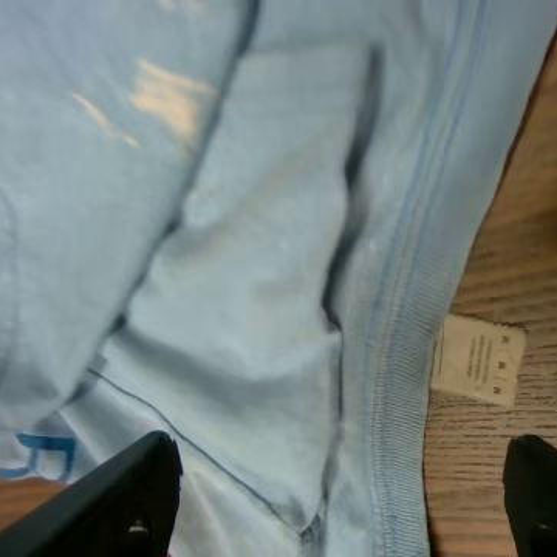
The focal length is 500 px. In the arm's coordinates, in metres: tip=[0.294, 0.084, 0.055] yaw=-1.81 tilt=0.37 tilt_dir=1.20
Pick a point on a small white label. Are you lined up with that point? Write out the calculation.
Small white label: pixel (477, 345)
Going straight down, the gripper lands at: (419, 319)
Gap right in the picture ≈ 0.018 m
Gap up in the picture ≈ -0.006 m
Picture right, in the arm's axes = (cos(yaw), sin(yaw)) = (cos(-1.81), sin(-1.81)) = (-0.237, -0.972)
Picture up, in the arm's axes = (-sin(yaw), cos(yaw)) = (0.972, -0.237)
Move = gap right × picture right + gap up × picture up = 0.018 × (-0.237, -0.972) + (-0.006) × (0.972, -0.237) = (-0.010, -0.016) m
Goal = tip + move = (0.294, 0.084) + (-0.010, -0.016) = (0.284, 0.068) m
Distance to move = √((-0.010)² + (-0.016)²) = 0.019 m
Lined up (within 0.02 m)? 0.019 < 0.02, so yes
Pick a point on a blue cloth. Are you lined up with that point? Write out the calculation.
Blue cloth: pixel (209, 167)
Going straight down, the gripper lands at: (419, 319)
Gap right in the picture ≈ -0.070 m
Gap up in the picture ≈ 0.041 m
Picture right, in the arm's axes = (cos(yaw), sin(yaw)) = (cos(-1.81), sin(-1.81)) = (-0.237, -0.972)
Picture up, in the arm's axes = (-sin(yaw), cos(yaw)) = (0.972, -0.237)
Move = gap right × picture right + gap up × picture up = -0.070 × (-0.237, -0.972) + 0.041 × (0.972, -0.237) = (0.056, 0.058) m
Goal = tip + move = (0.294, 0.084) + (0.056, 0.058) = (0.350, 0.142) m
Distance to move = √(0.056² + 0.058²) = 0.081 m
Lined up (within 0.02 m)? 0.081 ≥ 0.02, so no
